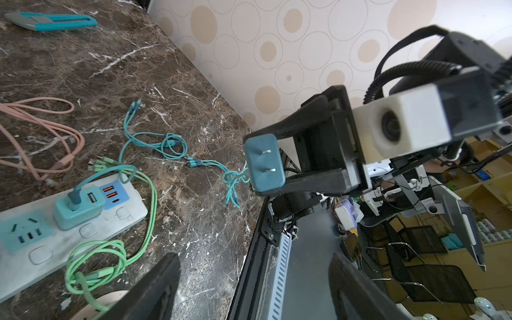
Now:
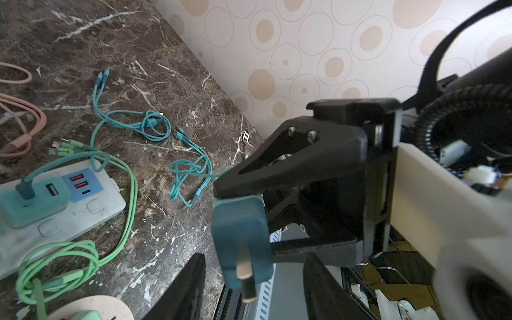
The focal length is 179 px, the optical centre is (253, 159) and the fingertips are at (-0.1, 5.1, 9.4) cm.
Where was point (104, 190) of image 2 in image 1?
[130, 199]
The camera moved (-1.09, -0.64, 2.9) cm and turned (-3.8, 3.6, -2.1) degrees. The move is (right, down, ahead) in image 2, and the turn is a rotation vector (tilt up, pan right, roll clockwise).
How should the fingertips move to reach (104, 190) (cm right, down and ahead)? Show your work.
Match in image 1: (130, 199)
Lens distortion: small
Without the rotation = (130, 199) rotated by (3.8, -3.6, 2.1) degrees = (113, 183)
Parallax in x = 113 - 104 = 9 px, too small to triangulate
Estimated depth ≈ 24.0 cm
Right of the camera ≈ -20.0 cm
Down from the camera ≈ 3.8 cm
From the fingertips = (right, down, depth) - fingertips = (-20.0, 3.8, 24.0) - (-0.1, 5.1, 9.4) = (-19.9, -1.3, 14.6) cm
Between the fingers? no
